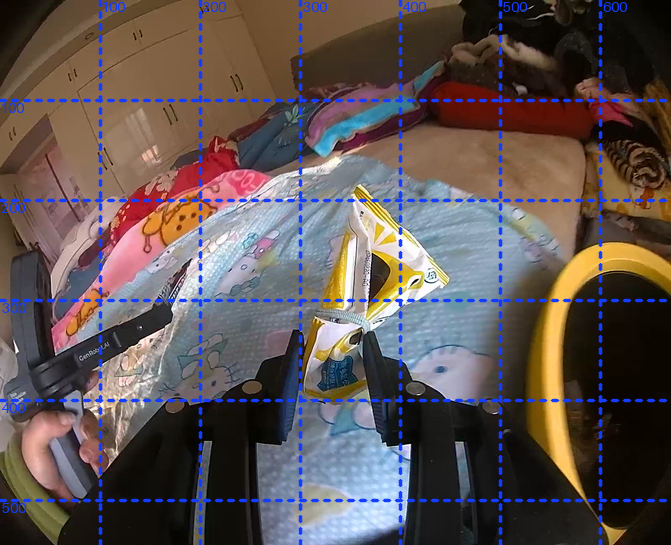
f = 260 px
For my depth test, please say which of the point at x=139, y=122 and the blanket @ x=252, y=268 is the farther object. point at x=139, y=122
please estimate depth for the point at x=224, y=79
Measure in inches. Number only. 78.2
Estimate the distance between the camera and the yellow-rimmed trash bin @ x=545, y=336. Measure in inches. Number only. 4.5
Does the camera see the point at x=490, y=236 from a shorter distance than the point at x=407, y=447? no
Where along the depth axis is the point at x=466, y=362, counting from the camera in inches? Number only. 6.3
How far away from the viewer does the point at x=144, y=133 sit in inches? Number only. 68.0
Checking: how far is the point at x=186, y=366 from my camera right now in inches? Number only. 9.4
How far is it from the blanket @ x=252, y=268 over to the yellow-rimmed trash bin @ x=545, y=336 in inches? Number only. 13.2
